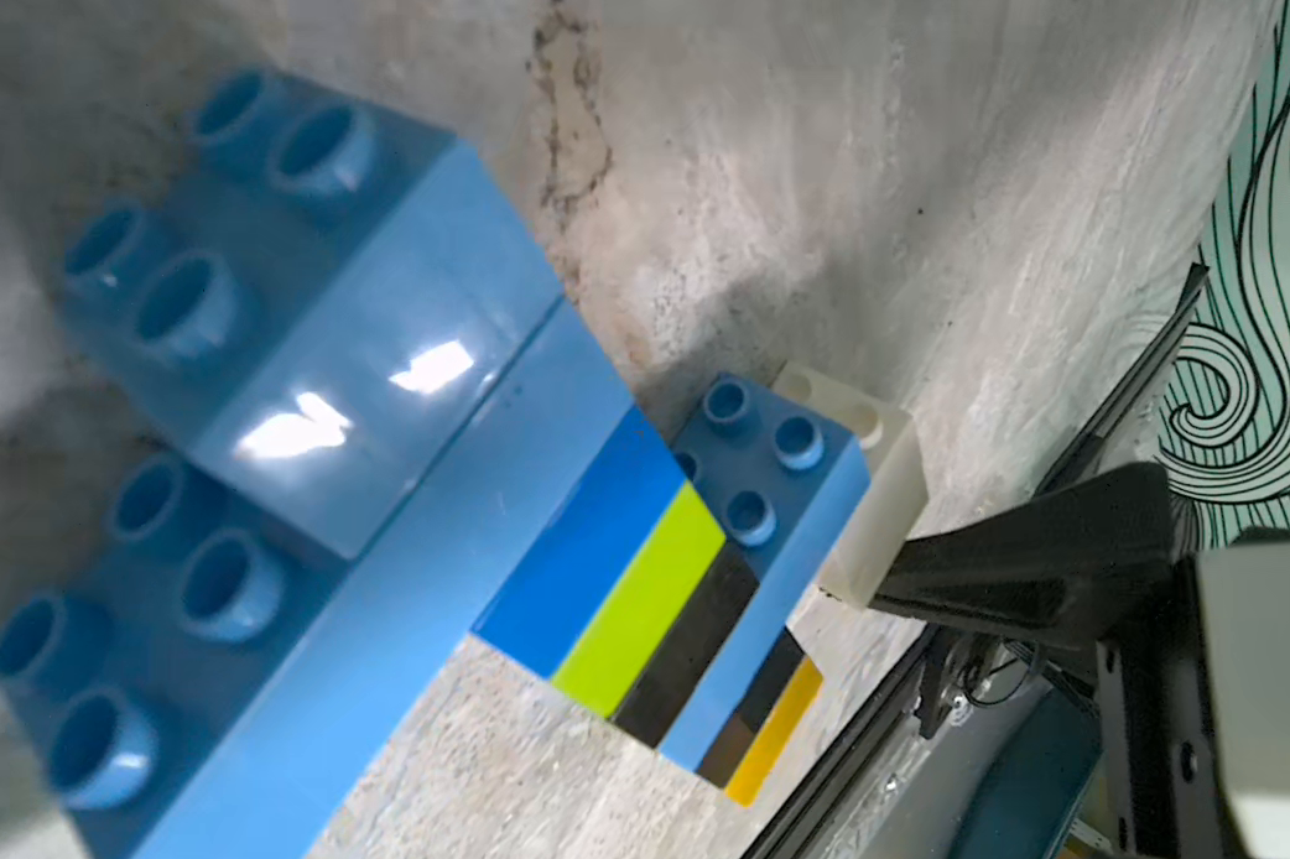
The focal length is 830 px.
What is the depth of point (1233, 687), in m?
0.108
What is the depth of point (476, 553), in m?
0.086
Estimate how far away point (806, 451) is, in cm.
14.6
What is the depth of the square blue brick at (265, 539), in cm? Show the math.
True size ≈ 3.5 cm
Edges: (153, 458), (440, 666)
Size in the image = √((440 − 153)² + (666 − 458)²) = 354 px
Distance = focal length × true size ÷ size in the image = 830 × 3.5 ÷ 354 = 8.2 cm
